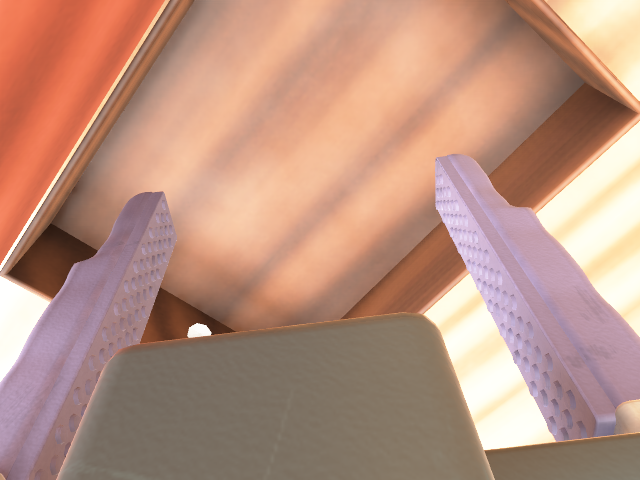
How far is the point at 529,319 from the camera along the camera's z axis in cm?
9.9

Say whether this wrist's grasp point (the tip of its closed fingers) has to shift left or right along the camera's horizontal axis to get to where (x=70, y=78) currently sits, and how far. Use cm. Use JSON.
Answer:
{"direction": "left", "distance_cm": 6.6}

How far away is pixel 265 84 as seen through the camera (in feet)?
0.801

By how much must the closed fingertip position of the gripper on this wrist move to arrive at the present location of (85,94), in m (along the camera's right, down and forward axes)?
(-0.070, -0.034, 0.008)

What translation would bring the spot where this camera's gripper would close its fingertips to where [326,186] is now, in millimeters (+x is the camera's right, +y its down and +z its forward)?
(9, -14, 101)

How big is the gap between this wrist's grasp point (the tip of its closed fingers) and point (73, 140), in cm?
9.1

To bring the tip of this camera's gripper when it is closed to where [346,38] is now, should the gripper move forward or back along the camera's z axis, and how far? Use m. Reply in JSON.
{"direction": "forward", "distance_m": 0.067}

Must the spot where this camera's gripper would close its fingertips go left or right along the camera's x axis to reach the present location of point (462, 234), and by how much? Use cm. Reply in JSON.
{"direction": "right", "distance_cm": 4.1}

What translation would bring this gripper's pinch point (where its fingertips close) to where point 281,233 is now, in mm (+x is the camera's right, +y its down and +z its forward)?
(-14, 9, 114)

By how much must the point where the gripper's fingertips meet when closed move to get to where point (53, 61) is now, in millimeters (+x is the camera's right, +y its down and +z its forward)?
(-62, -33, -28)

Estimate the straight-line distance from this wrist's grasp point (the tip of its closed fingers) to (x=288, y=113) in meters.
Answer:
0.095

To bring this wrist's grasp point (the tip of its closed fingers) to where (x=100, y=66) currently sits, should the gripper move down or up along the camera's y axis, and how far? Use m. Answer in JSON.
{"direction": "up", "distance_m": 0.041}

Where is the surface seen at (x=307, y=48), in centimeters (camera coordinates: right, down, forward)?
(-0.5, -8.3, 23.7)

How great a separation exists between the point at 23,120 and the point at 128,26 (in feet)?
0.142

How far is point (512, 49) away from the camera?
0.783 feet

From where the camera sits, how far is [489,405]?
1.154ft

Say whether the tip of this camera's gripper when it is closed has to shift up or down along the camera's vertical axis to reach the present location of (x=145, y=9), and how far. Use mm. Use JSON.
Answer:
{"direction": "up", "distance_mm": 58}

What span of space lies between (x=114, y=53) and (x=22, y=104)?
4.1 cm

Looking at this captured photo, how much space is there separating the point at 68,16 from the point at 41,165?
0.072m

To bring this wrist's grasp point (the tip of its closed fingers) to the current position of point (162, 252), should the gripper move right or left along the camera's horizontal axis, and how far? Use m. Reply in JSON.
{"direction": "left", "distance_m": 0.039}
